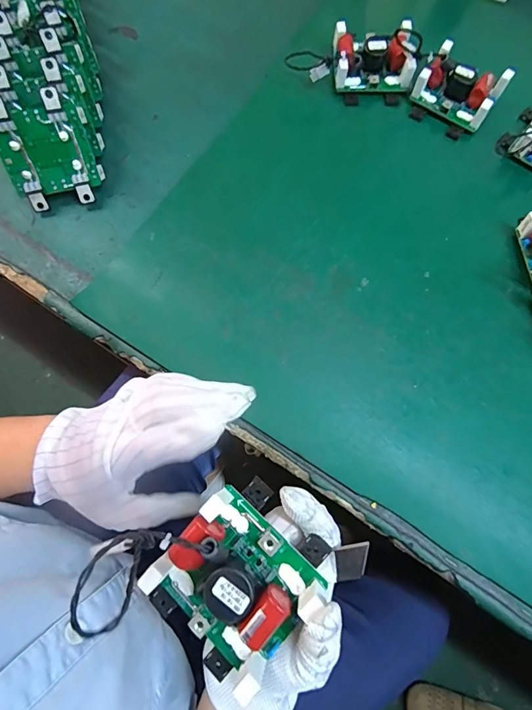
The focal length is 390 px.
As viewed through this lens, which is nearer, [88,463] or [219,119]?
[88,463]

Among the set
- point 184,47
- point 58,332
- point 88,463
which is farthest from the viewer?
point 58,332

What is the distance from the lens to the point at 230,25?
1.578 ft

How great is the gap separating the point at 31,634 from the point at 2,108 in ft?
1.389

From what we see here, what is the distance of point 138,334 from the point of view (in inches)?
14.62

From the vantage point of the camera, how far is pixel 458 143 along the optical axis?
0.451m

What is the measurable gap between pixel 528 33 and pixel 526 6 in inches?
2.14

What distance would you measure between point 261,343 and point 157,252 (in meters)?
0.145

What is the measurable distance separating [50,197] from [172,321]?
194mm

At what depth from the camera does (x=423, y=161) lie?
1.475 feet

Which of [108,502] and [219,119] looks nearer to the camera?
[108,502]

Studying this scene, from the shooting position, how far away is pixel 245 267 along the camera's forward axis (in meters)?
0.394

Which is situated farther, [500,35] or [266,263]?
[500,35]

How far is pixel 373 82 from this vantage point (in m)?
0.447

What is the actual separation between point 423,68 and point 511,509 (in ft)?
1.492

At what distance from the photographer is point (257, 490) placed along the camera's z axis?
246 mm

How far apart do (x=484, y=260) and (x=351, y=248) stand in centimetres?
13.7

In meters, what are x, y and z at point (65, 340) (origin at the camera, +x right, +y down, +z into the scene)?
(-0.596, -0.044, 1.149)

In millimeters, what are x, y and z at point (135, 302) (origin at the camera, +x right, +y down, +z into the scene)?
(-128, -52, 380)

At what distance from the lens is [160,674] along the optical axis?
0.277m

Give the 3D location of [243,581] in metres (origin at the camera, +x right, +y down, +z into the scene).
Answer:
(-0.012, 0.124, 0.213)

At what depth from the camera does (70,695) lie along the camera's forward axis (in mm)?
202

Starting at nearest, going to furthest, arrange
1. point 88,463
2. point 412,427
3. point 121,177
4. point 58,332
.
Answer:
point 88,463
point 412,427
point 121,177
point 58,332
